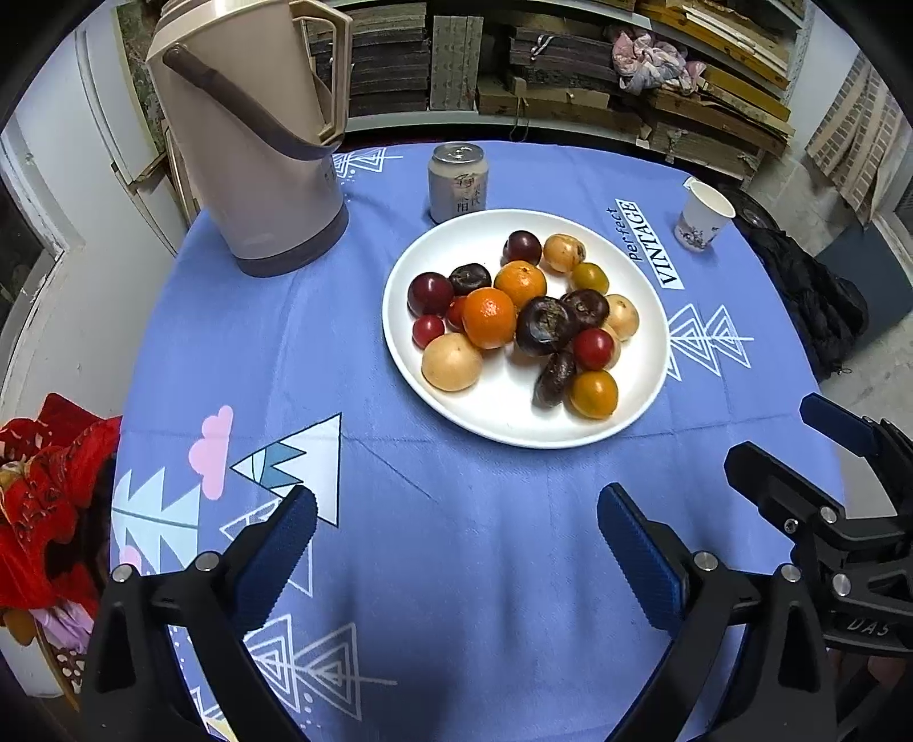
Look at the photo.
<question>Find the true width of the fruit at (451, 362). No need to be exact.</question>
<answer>0.04 m.</answer>
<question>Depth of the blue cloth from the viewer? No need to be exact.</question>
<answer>0.22 m.</answer>
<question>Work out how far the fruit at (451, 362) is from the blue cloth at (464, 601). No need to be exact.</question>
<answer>0.18 m.</answer>
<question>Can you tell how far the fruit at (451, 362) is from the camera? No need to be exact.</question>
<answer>0.26 m.</answer>
